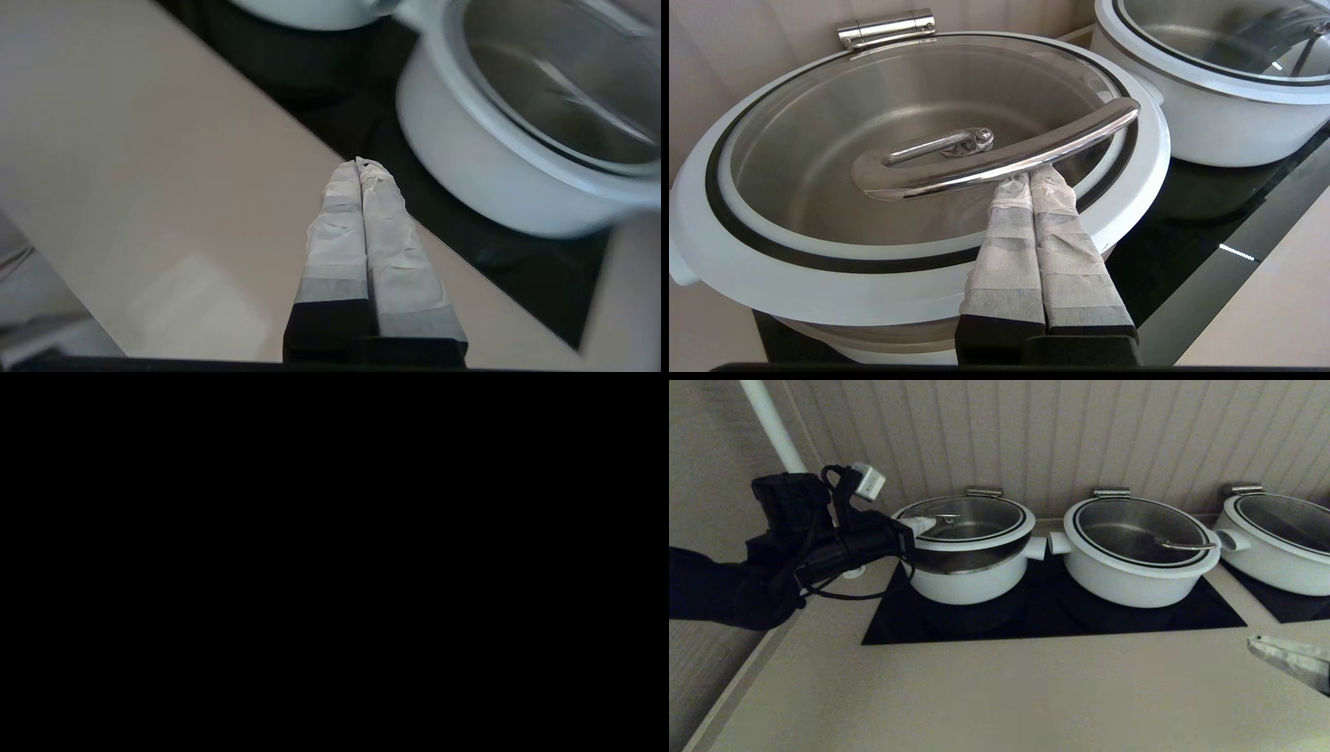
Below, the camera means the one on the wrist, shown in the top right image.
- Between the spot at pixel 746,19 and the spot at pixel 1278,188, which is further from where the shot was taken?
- The spot at pixel 1278,188
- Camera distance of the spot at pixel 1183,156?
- 429 millimeters
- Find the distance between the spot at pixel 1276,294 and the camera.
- 357 millimeters
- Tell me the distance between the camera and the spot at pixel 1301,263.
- 382 millimeters
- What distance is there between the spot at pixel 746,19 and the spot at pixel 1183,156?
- 519 millimeters
